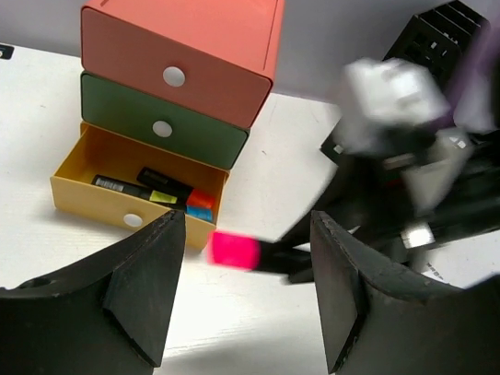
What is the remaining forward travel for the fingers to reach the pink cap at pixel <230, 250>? Ignoring sideways offset, the pink cap at pixel <230, 250> is ahead of the fingertips along the tool axis by 4.1 cm.
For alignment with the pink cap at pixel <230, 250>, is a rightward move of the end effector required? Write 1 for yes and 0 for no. 0
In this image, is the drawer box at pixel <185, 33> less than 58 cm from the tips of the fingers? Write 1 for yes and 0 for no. 1
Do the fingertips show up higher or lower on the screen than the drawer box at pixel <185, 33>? In the photo, the fingertips appear lower than the drawer box at pixel <185, 33>.
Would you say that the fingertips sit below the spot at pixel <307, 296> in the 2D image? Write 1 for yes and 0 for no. 0.
